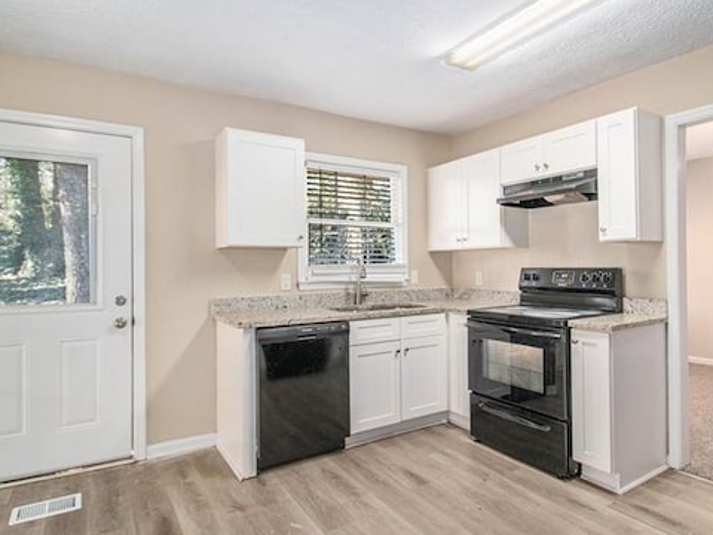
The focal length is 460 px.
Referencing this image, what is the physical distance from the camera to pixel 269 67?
9.84 feet

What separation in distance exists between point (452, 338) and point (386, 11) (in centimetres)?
232

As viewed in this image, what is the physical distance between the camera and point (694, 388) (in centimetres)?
440

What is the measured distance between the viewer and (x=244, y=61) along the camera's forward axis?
2920mm

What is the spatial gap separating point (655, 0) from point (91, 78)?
325 centimetres

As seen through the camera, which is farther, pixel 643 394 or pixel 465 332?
pixel 465 332

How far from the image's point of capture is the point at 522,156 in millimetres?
3320

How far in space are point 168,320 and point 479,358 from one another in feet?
7.12

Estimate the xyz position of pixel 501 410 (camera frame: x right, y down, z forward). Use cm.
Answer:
(98, 97, 302)

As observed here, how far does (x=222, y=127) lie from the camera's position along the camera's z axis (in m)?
3.43

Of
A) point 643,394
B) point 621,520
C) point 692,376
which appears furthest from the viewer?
point 692,376

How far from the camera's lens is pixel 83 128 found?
3.00 meters

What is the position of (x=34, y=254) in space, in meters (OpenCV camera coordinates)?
(-1.93, -0.07, 2.90)

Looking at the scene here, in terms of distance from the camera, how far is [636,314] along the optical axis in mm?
2855

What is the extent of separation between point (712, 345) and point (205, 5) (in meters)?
6.37

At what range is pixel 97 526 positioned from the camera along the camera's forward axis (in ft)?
7.63

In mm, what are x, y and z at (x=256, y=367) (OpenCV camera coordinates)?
(-600, 608, 2806)

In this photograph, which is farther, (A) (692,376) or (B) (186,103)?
(A) (692,376)

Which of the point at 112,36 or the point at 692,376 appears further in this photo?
the point at 692,376

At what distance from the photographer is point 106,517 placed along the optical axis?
94.6 inches

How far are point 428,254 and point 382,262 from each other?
513 millimetres

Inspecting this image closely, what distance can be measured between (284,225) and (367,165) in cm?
113

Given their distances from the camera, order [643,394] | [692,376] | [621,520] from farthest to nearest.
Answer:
1. [692,376]
2. [643,394]
3. [621,520]
